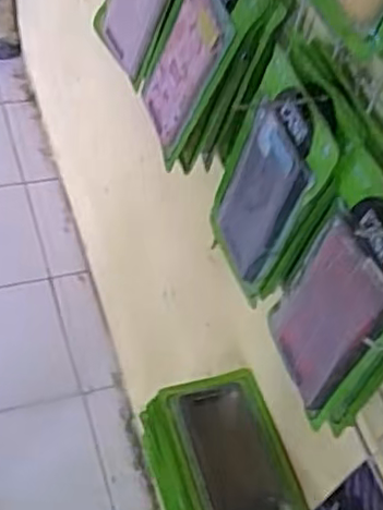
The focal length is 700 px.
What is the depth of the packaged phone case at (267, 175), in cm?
58.3
